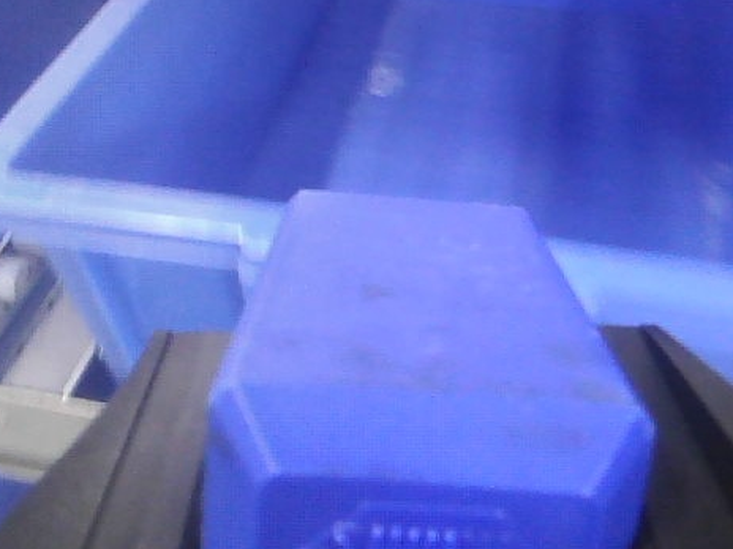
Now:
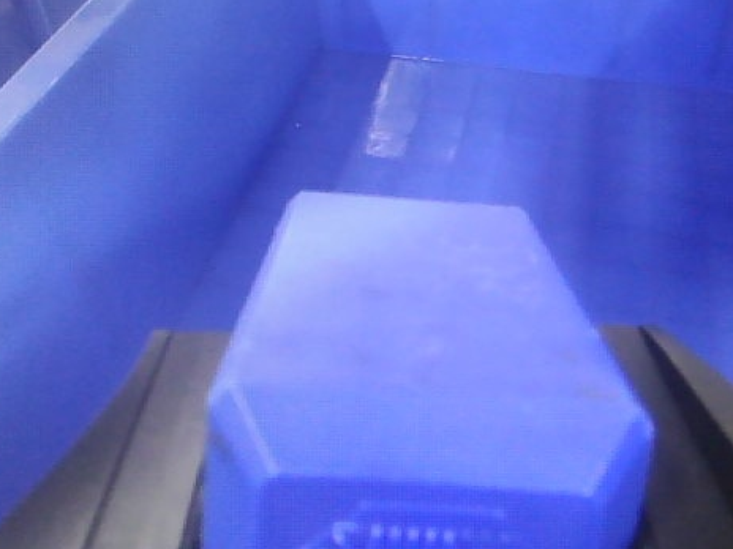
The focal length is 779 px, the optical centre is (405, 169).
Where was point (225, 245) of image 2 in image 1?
[272, 137]
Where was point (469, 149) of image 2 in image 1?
[464, 65]
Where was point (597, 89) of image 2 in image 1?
[567, 18]
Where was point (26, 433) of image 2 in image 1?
hidden
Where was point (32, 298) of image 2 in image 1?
[158, 140]
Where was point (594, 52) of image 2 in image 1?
out of view
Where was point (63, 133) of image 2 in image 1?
[174, 21]
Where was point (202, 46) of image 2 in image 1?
out of view
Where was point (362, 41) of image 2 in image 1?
out of view
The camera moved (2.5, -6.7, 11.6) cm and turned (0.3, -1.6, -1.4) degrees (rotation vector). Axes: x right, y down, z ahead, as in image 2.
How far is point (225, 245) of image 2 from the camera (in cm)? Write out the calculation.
Same point in image 1: (272, 137)
Lens distortion: small
With the camera's turn undone = (272, 137) rotated by (-0.3, 1.6, 1.4) degrees = (295, 138)
Shift in y = 138 − 245 = -107 px
Pixels from centre = 138 − 169 = -31 px
Depth = (focal length × move down − pixels from centre × move ahead) ÷ shift = (779 × (-6.7) − (-31) × 11.6) ÷ (-107) = (-5219.3 − (-359.6)) ÷ (-107) = -4859.7 ÷ (-107) = 45.4 cm
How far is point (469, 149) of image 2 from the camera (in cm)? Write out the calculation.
Same point in image 1: (464, 65)
Lens distortion: small
With the camera's turn undone = (464, 65) rotated by (-0.3, 1.6, 1.4) degrees = (488, 71)
Shift in y = 71 − 149 = -78 px
Pixels from centre = 71 − 169 = -98 px
Depth = (focal length × move down − pixels from centre × move ahead) ÷ shift = (779 × (-6.7) − (-98) × 11.6) ÷ (-78) = (-5219.3 − (-1136.8)) ÷ (-78) = -4082.5 ÷ (-78) = 52.3 cm
